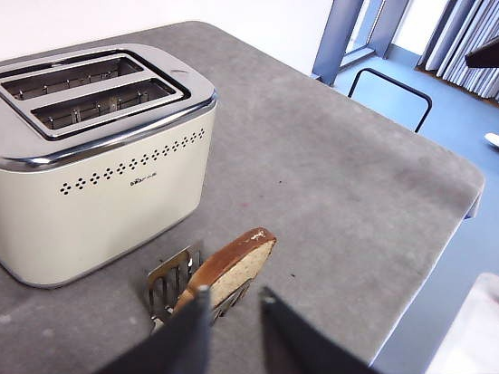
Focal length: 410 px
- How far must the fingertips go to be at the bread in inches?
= 8
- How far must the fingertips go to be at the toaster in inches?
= 10
